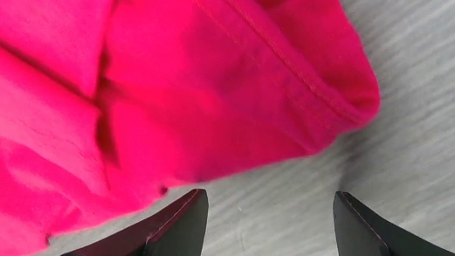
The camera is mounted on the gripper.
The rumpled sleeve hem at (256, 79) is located 0.05 meters from the end effector's fingertips.
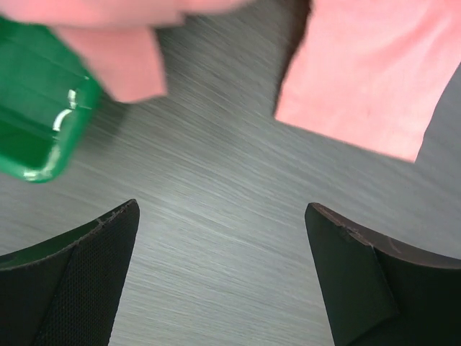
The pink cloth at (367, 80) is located 0.24 meters from the end effector's fingertips.
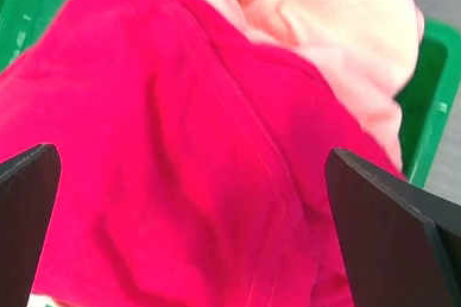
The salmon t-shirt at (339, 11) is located 0.16 meters from the end effector's fingertips.
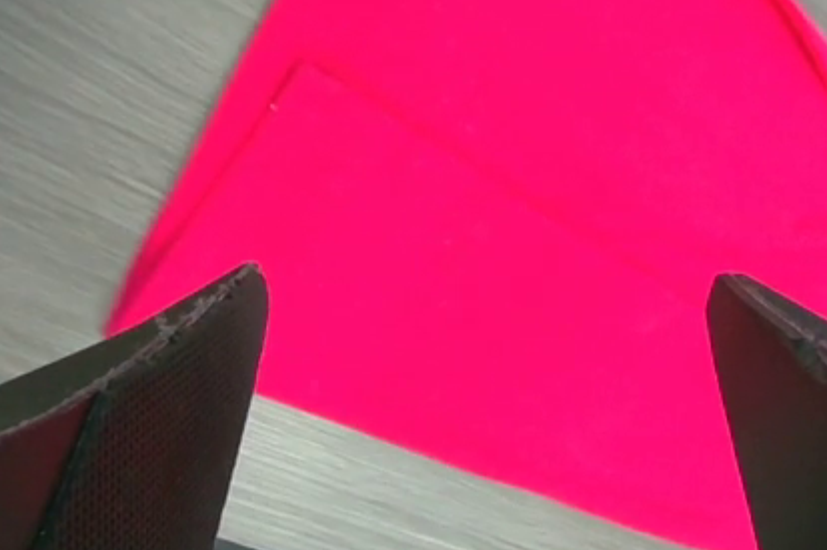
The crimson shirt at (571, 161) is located 0.25 meters from the end effector's fingertips.
